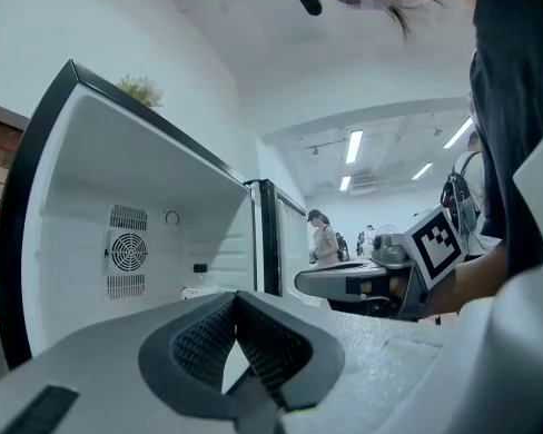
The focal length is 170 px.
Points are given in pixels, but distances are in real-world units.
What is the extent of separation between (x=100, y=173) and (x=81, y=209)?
91 mm

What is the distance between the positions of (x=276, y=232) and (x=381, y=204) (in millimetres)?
5197

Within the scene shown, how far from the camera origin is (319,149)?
130.91 inches

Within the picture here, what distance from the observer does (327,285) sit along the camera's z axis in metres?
0.18

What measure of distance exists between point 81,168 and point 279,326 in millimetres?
323

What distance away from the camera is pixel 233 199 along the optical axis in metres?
0.41

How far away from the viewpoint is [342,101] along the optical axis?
1329 millimetres

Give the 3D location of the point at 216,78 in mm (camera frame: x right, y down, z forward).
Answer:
(-478, -1351, 1261)

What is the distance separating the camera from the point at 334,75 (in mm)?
1352

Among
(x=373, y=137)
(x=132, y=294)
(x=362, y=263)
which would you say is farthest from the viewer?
(x=373, y=137)

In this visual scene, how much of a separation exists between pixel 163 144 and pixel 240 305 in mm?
208

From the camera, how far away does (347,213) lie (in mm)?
4744

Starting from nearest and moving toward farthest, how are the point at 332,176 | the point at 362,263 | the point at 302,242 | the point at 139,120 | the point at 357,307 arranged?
1. the point at 139,120
2. the point at 357,307
3. the point at 362,263
4. the point at 302,242
5. the point at 332,176

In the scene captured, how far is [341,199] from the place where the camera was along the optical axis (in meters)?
4.83

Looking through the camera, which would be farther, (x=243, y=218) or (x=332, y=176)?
(x=332, y=176)

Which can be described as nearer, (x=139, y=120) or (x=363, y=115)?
(x=139, y=120)

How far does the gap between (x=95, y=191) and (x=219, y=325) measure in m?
0.35

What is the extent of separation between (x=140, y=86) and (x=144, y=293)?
1.694ft

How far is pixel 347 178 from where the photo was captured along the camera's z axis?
4550 mm

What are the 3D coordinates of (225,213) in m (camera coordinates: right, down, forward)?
(-0.117, -0.009, 0.414)

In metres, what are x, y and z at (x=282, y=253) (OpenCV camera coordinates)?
(0.027, 0.089, 0.415)

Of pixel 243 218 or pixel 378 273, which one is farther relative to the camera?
pixel 243 218

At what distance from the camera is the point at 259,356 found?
0.262ft
